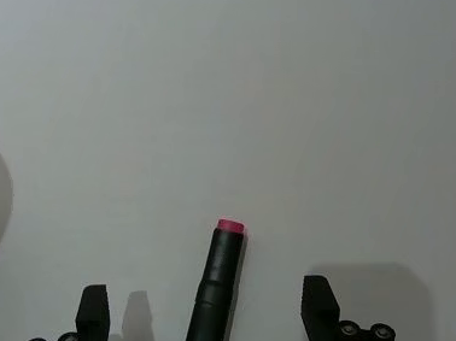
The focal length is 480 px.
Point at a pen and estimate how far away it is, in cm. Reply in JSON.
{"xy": [216, 295], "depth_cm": 20.2}
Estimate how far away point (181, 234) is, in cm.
23.2
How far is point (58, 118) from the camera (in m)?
0.262
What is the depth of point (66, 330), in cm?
21.8
